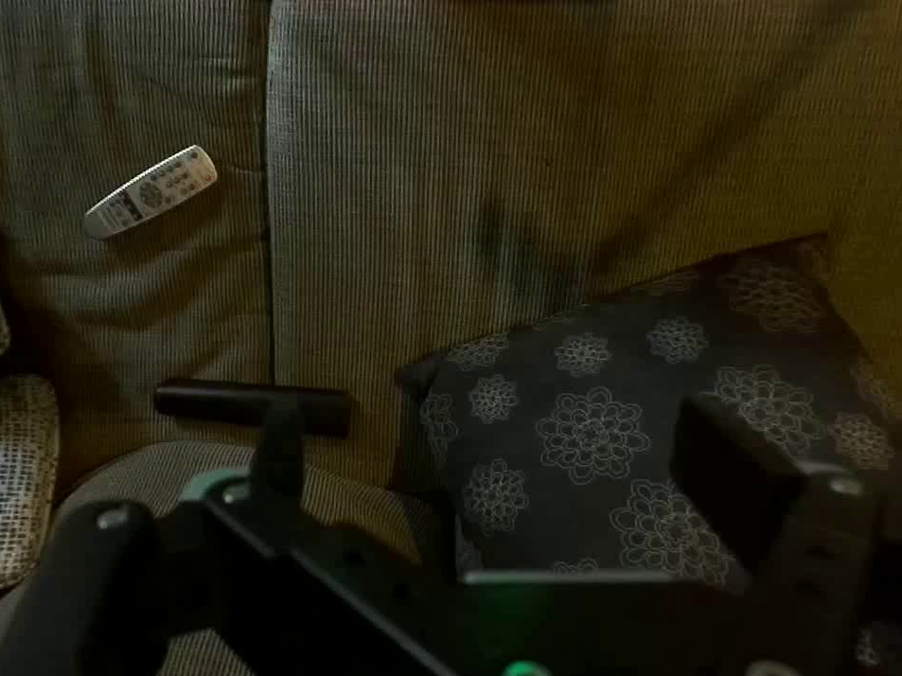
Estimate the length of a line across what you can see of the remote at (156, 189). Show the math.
True size ~ 17.1 cm
Edges: (85, 229), (210, 161)
Apparent size = sqrt((210 - 85)**2 + (229 - 161)**2) = 142 px
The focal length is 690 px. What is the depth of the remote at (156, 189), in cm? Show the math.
Depth = focal length * true size / apparent size = 690 * 17.1 / 142 = 83.1 cm
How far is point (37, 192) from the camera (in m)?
0.807
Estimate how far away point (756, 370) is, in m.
0.642
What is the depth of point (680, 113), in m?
0.696
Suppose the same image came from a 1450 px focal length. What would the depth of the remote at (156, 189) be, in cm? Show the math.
Depth = focal length * true size / apparent size = 1450 * 17.1 / 142 = 174.6 cm
